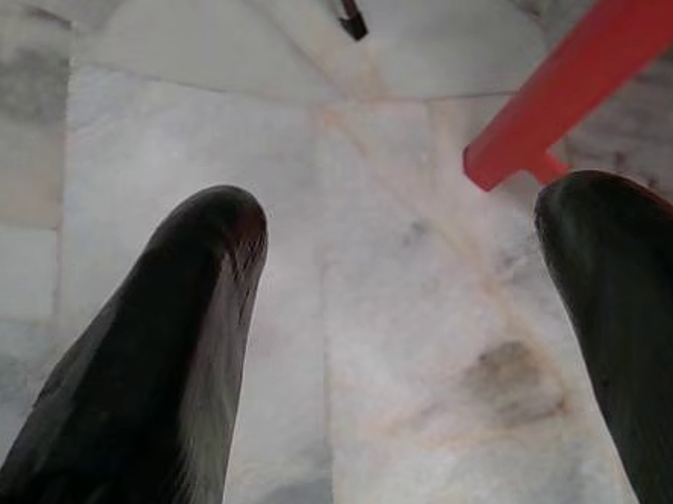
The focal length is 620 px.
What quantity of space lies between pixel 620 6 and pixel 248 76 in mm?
464

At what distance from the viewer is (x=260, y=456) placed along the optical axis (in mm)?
673

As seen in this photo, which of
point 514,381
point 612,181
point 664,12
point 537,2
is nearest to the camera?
point 612,181

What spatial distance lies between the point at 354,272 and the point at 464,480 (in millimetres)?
258

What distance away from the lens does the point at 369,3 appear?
2.624 feet

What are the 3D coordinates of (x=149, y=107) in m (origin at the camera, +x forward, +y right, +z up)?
(0.767, -0.238, 0.185)

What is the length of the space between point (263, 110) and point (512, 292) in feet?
1.23

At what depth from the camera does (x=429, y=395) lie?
2.273ft

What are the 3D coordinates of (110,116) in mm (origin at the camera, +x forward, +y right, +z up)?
(765, -288, 174)

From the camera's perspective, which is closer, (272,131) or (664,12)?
(664,12)

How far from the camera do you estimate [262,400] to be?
0.69 m

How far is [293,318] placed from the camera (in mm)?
708

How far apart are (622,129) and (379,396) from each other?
0.45 m

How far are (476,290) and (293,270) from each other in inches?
8.42

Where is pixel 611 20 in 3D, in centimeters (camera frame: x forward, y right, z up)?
(45.4, 20.6, 17.3)

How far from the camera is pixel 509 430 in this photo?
2.251ft

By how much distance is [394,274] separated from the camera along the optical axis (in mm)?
721

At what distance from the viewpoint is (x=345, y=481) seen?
67.0 cm

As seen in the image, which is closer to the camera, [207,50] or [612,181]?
[612,181]

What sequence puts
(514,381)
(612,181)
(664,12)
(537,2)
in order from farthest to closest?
(537,2), (514,381), (664,12), (612,181)

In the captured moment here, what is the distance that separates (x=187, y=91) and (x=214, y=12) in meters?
0.12

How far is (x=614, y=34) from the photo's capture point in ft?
1.50

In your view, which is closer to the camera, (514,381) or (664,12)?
(664,12)
